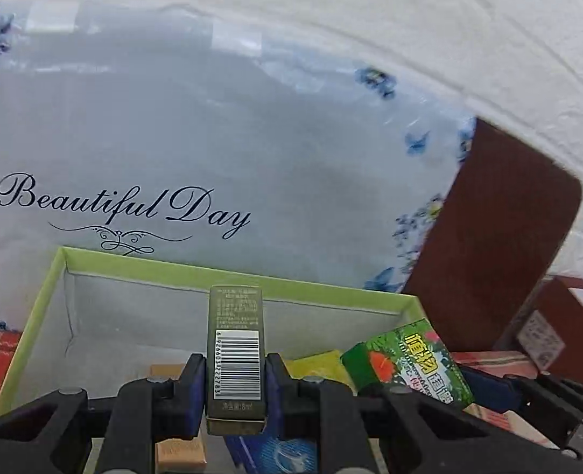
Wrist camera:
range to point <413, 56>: 259 mm.
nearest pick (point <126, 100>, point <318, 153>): Point <126, 100>.
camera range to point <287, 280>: 287 mm.
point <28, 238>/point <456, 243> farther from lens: Point <456, 243>.
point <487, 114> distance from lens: 297 mm.
